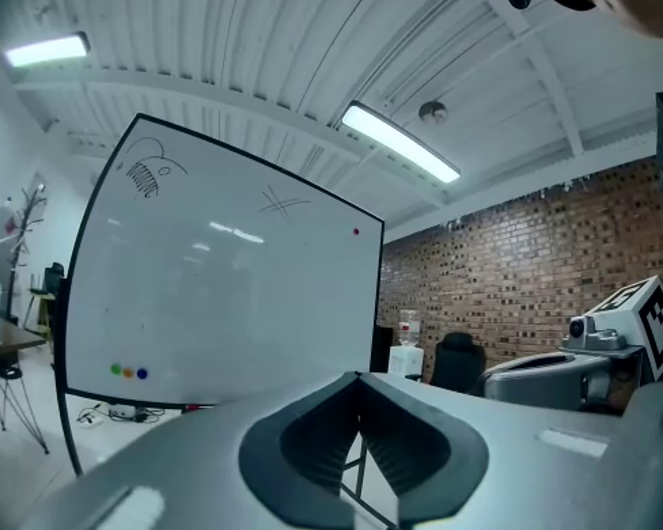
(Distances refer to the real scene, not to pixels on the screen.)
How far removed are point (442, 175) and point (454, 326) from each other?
1609 mm

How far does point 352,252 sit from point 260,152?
2158mm

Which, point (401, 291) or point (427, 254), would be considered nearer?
point (427, 254)

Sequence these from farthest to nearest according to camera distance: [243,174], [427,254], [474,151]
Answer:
[427,254] → [474,151] → [243,174]

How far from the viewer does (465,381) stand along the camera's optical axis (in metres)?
1.540

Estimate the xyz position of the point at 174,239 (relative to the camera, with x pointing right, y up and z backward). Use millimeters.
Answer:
(-484, 80, -567)

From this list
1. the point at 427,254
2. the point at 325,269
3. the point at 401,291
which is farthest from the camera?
the point at 401,291

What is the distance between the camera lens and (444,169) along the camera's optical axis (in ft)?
5.131

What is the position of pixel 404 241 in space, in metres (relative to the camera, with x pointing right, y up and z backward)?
(1.137, 0.385, -3.088)

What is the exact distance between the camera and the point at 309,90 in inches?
58.59

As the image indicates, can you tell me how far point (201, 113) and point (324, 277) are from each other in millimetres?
2300

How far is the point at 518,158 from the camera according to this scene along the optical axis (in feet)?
5.051

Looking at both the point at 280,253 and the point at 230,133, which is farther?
the point at 230,133

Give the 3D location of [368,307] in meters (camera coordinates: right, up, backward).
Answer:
(0.181, -0.211, -0.979)

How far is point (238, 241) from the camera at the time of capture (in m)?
0.682

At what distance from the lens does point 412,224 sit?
300.0 centimetres

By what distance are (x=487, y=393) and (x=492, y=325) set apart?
2.125 meters

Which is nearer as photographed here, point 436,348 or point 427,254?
point 436,348

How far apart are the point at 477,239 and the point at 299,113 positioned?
227.9 centimetres

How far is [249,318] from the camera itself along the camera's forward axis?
26.28 inches

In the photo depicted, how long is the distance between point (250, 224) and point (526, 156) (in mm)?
2633

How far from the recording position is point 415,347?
221.6 centimetres

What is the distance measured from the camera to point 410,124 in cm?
163.2
